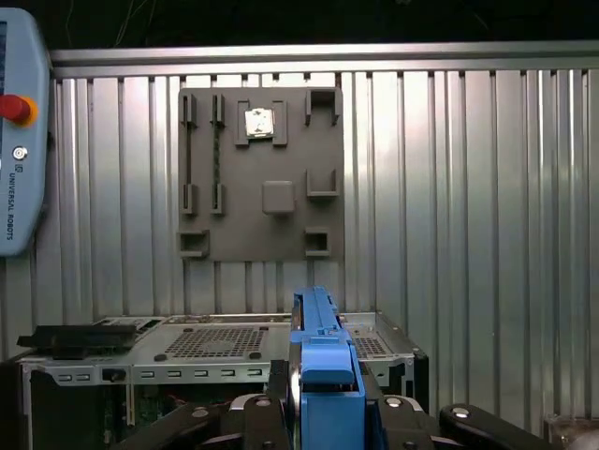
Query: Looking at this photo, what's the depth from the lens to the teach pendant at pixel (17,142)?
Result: That's 43.4 cm.
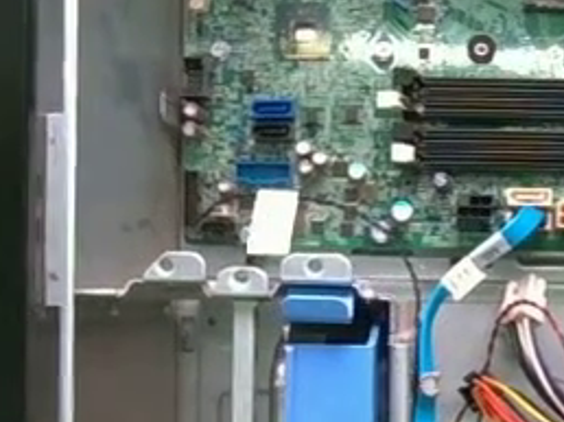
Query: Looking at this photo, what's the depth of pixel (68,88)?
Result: That's 21.7 cm.
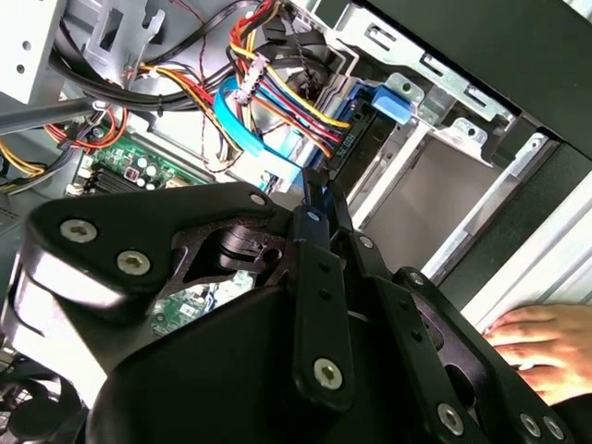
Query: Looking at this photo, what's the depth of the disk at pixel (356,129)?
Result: That's 16.0 cm.
